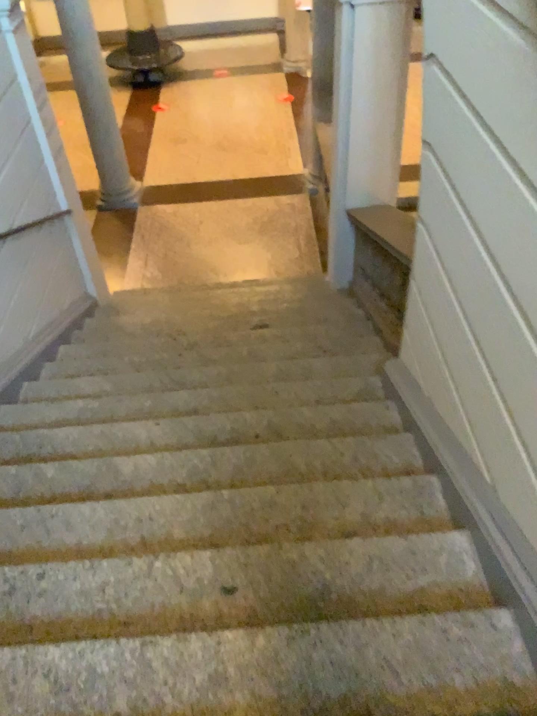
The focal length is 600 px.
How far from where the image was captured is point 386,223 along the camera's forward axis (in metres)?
4.07

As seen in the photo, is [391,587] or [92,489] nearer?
[391,587]

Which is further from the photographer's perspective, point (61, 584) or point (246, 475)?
point (246, 475)

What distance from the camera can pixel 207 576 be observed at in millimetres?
1979

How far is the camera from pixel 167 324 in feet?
15.9

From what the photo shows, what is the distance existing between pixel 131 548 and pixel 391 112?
3.61 metres

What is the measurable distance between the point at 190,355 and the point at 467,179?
2509mm

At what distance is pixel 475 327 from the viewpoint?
2.04 metres

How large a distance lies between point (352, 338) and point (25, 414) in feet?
7.28

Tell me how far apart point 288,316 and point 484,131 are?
3.11 m

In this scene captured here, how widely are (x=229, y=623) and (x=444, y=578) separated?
2.29 feet

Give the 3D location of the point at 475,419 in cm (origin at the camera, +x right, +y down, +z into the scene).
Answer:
(73, 24, 209)

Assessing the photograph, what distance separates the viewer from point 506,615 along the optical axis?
5.57 feet

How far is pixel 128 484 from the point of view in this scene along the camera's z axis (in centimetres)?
261

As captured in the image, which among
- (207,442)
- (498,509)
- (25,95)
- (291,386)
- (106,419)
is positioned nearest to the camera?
(498,509)

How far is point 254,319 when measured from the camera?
4.86 meters

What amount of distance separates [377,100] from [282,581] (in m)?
3.55

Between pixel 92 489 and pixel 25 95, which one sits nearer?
pixel 92 489

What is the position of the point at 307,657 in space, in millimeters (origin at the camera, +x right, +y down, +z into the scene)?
(111, 843, 1648)

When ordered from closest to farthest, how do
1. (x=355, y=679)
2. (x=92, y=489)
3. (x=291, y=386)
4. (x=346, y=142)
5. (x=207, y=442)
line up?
(x=355, y=679) < (x=92, y=489) < (x=207, y=442) < (x=291, y=386) < (x=346, y=142)

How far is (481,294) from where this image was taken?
1965mm

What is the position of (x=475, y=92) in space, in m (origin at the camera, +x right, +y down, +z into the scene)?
(0.66, -0.82, 1.89)

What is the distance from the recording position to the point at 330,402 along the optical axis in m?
3.27
